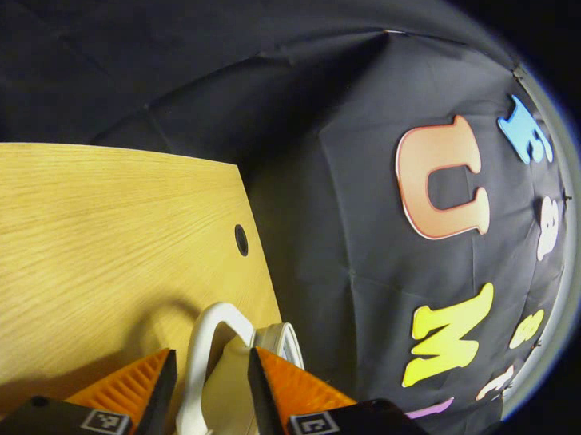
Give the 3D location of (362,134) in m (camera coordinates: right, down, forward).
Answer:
(0.148, -0.182, 0.461)

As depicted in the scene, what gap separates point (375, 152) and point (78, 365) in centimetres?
52.8

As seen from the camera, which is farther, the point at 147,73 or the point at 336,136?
the point at 336,136

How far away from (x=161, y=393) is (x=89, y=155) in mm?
136

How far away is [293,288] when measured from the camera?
52.7 cm

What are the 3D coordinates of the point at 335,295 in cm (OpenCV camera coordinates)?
(10.4, 18.7, 52.4)

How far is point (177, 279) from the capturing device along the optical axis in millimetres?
163

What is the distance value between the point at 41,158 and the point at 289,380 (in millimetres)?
155

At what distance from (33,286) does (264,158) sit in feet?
1.503

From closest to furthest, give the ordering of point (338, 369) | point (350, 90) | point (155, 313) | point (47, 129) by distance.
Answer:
1. point (155, 313)
2. point (47, 129)
3. point (350, 90)
4. point (338, 369)

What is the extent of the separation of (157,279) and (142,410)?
99mm

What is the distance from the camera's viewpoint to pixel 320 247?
0.506 meters

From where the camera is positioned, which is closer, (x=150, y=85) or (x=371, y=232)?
(x=150, y=85)

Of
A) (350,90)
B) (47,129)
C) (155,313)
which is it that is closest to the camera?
(155,313)

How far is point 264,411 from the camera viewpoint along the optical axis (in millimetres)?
69

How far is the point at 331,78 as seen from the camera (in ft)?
1.425

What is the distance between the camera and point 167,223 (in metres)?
0.168

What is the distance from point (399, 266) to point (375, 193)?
185 mm

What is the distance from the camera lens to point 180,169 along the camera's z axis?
21.1 centimetres

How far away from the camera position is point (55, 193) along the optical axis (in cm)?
7.3

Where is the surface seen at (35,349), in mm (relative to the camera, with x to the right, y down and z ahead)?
(-86, 53, 42)

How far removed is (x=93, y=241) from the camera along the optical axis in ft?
0.301

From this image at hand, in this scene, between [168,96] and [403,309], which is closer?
[168,96]
